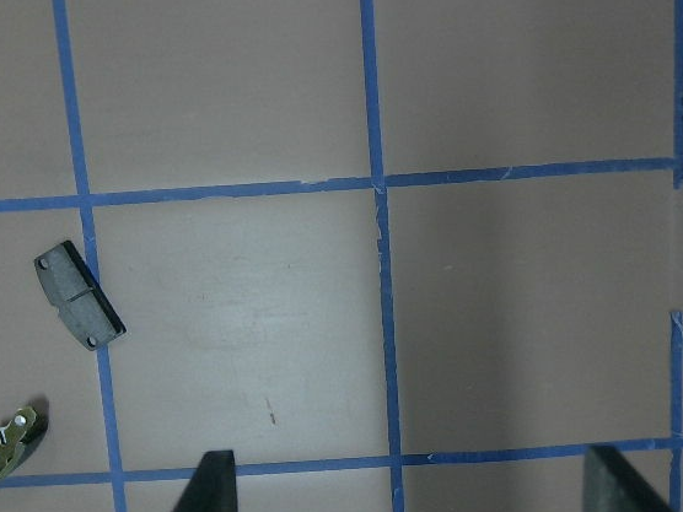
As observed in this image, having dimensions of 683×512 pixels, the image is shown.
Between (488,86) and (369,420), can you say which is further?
(369,420)

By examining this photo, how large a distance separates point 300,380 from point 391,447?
0.10 meters

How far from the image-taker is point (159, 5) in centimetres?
45.0

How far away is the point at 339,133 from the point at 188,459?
30.8cm

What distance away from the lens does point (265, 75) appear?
45.4 cm

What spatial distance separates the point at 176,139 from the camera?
0.46 m

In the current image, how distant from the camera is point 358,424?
48.9 cm

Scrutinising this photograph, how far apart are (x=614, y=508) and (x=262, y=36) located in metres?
0.42

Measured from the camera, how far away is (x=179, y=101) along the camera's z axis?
1.506 ft

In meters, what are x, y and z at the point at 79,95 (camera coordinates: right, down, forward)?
(-0.209, -0.128, 0.462)

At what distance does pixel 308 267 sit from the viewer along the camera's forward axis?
47.3cm

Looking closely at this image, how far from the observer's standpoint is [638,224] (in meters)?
0.46

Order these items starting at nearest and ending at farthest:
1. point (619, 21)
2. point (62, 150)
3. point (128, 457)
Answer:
point (619, 21) → point (62, 150) → point (128, 457)

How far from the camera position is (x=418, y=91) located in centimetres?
45.1

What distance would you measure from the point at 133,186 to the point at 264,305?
14.4cm

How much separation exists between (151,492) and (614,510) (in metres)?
0.47

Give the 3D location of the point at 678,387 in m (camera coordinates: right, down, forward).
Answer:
(0.287, 0.112, 0.474)

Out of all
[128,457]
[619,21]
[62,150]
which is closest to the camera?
[619,21]

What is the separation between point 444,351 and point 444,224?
108 millimetres

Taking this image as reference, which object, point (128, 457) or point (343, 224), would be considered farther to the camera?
point (128, 457)

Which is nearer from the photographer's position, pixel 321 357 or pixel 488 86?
pixel 488 86

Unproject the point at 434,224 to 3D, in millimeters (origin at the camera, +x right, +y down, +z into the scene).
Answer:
(76, -26, 464)

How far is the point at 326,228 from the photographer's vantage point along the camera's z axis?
46.8cm
